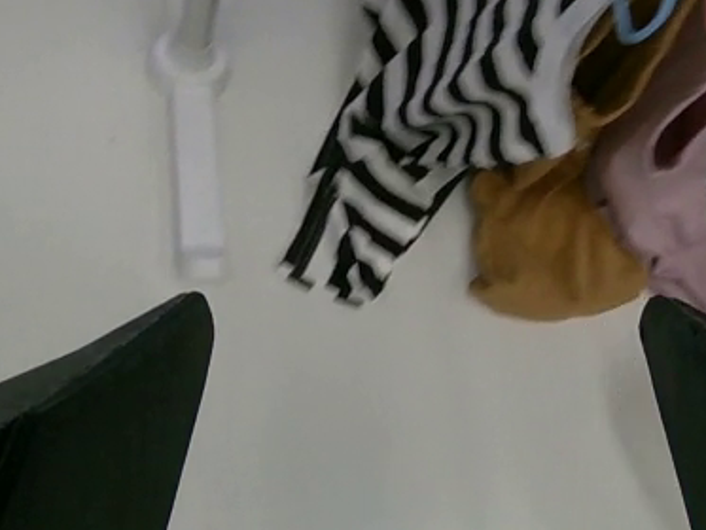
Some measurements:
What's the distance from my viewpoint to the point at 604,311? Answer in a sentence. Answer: It's about 0.596 m away.
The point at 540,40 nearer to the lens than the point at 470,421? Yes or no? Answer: Yes
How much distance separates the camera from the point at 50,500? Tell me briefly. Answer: 0.093 m, roughly.
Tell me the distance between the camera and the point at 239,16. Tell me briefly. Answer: 0.636 m.
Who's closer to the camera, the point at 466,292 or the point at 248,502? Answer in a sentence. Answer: The point at 248,502 is the nearer one.
